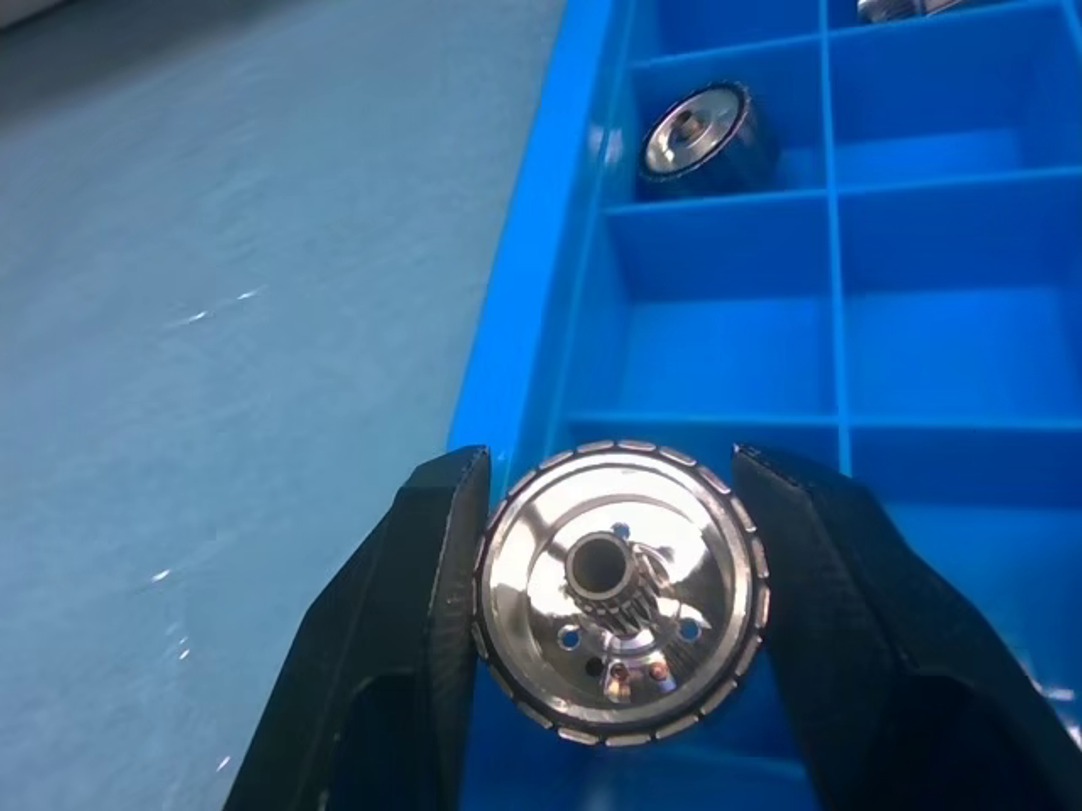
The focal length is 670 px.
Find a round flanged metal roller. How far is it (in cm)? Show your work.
Position in the image: (621, 595)
Edge pixels: (621, 441), (621, 744)
Apparent size = 744 − 441 = 303 px
Real size ≈ 3.9 cm
Distance = focal length × real size ÷ apparent size = 670 × 3.9 ÷ 303 = 8.6 cm
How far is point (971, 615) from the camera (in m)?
0.07
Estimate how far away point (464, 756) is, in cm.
8.1
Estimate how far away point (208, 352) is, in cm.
24.5
